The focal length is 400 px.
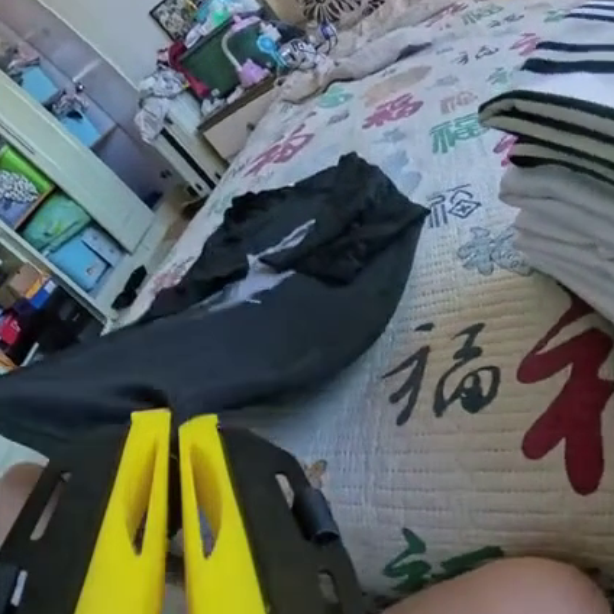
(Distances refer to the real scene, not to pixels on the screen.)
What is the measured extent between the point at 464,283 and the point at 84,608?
37.1 centimetres

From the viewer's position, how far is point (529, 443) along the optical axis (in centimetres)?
23.8

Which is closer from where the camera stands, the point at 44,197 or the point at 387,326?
the point at 387,326

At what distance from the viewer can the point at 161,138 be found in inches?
80.78

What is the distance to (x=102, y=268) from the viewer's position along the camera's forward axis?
236.8cm

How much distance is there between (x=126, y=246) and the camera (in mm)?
2389

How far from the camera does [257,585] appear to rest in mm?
60

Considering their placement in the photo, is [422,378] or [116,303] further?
[116,303]

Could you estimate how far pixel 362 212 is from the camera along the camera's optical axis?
19.12 inches

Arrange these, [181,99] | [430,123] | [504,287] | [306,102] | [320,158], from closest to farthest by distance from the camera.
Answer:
[504,287] < [430,123] < [320,158] < [306,102] < [181,99]

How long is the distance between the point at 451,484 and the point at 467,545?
4.3 centimetres

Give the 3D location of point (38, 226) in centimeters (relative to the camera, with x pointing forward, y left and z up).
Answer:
(201.0, 147.9, 54.9)

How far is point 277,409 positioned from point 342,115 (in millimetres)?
742

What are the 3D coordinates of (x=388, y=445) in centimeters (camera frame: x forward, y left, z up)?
(29.0, -6.3, -9.6)

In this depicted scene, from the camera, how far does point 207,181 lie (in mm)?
2239

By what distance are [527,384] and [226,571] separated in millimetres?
264

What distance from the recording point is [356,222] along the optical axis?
0.485 meters

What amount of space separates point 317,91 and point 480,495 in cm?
121.5

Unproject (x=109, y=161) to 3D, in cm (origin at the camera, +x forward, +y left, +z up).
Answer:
(257.8, 127.8, 107.9)

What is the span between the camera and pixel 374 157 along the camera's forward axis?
0.645 m

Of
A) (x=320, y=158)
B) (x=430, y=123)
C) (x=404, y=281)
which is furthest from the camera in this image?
(x=320, y=158)

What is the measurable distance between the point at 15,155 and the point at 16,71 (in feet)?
2.337

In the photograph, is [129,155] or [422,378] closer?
[422,378]
